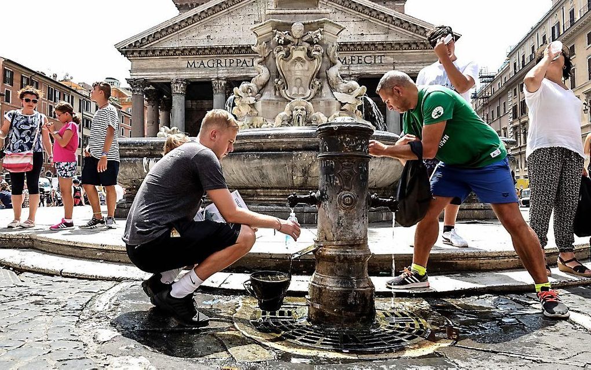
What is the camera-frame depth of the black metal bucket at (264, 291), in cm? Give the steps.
Opposite edges: (243, 283), (290, 283)
True size across the line of sight ≈ 26.6 cm
Size in the image = 290 − 243 = 47 px
Focal length ≈ 450 px
Depth = focal length × true size ÷ size in the image = 450 × 26.6 ÷ 47 = 254.7 cm
